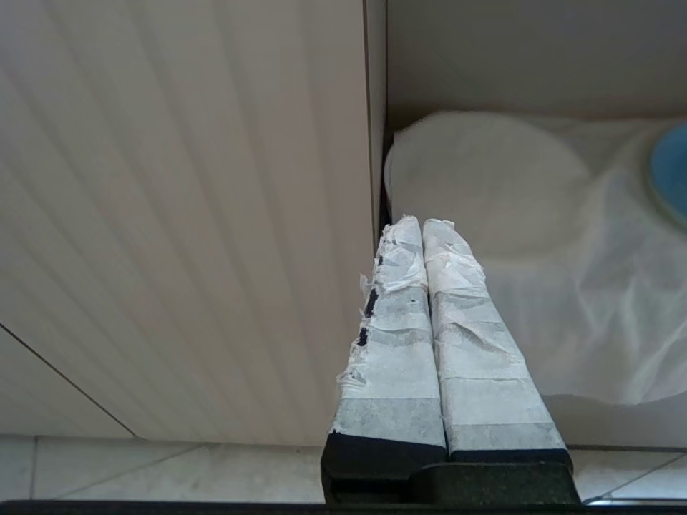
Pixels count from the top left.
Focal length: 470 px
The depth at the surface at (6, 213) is 357 millimetres.
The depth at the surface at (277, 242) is 355 millimetres.
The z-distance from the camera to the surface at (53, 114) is 283 millimetres.
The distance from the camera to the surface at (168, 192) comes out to 325 millimetres.
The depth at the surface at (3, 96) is 277 millimetres.
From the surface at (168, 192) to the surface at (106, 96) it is 73 millimetres.
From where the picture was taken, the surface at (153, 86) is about 261 millimetres away.
